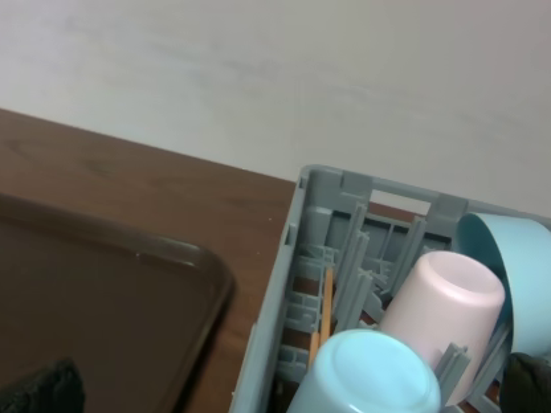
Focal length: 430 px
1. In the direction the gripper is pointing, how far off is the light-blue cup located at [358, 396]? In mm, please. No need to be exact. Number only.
60
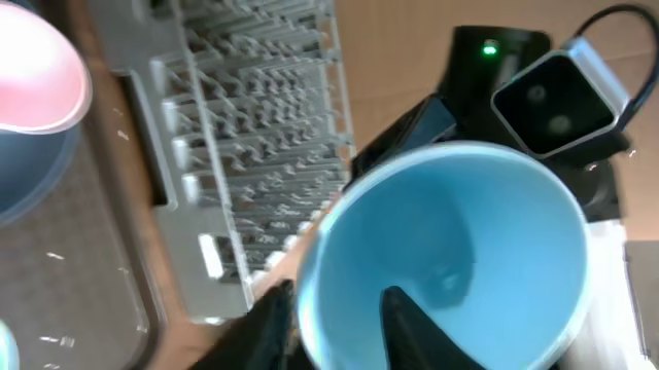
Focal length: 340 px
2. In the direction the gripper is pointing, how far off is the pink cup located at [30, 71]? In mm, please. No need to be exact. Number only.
152
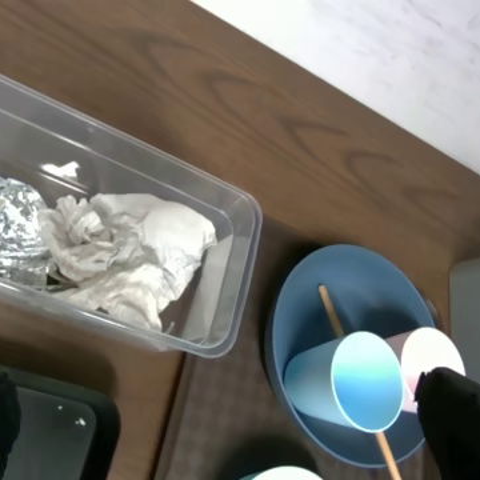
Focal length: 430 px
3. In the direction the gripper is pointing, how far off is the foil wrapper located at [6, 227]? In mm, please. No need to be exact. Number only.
222
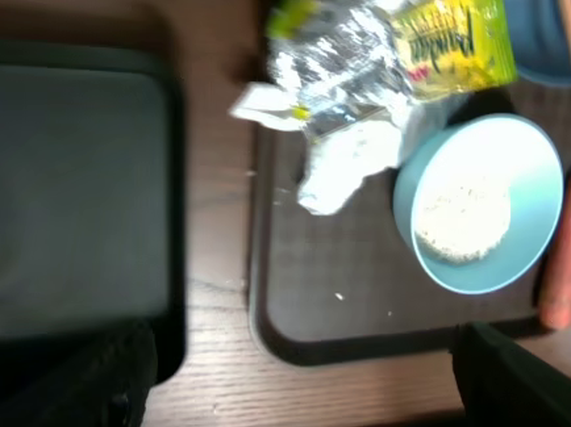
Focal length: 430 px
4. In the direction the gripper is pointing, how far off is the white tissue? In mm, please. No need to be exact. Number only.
181
